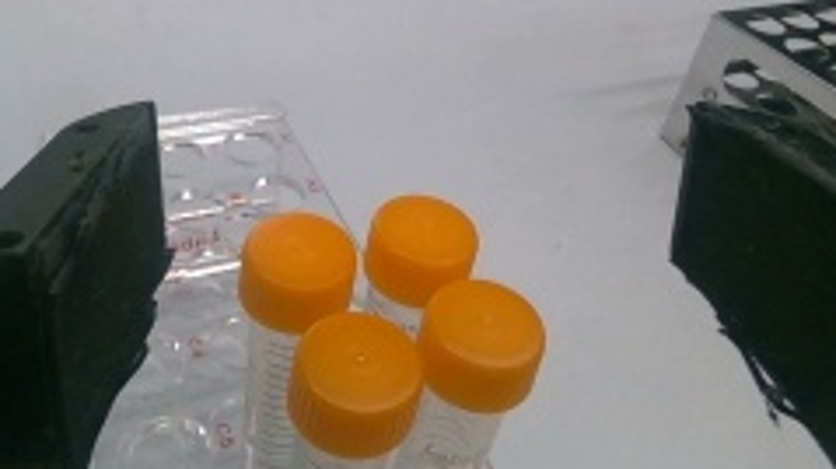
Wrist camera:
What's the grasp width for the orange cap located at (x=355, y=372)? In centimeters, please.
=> Roughly 1.9cm.
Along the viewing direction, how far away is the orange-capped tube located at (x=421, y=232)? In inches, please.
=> Roughly 5.6in.
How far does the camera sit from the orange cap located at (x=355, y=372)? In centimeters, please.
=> Roughly 11.6cm.
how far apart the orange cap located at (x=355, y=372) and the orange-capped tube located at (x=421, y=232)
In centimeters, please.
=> Roughly 3.5cm.
